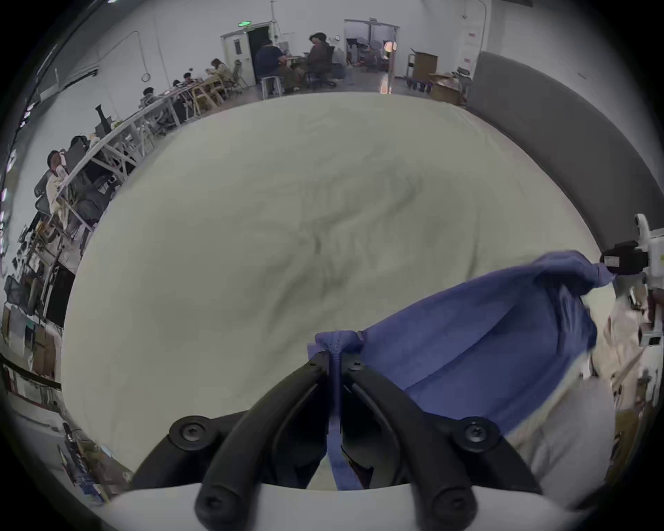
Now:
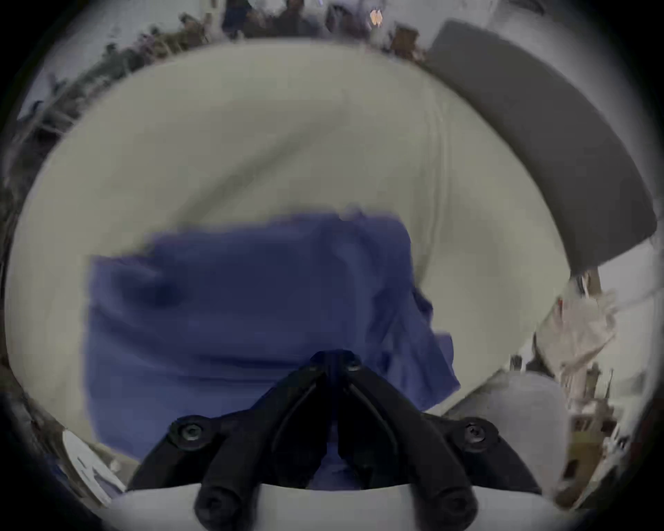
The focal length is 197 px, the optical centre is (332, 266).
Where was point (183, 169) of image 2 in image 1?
[419, 278]
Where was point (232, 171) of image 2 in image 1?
[456, 282]
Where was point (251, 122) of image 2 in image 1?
[440, 232]
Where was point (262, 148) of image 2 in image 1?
[463, 261]
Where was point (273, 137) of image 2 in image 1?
[463, 249]
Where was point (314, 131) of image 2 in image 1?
[480, 242]
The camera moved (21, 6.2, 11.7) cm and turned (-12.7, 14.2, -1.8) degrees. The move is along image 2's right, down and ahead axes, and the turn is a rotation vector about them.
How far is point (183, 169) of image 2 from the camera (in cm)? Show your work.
Same point in image 1: (419, 278)
Lens distortion: too large to triangulate
Depth by eye ≈ 15.2 cm
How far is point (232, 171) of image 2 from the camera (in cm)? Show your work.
Same point in image 1: (456, 282)
Lens distortion: too large to triangulate
Depth by eye ≈ 16.3 cm
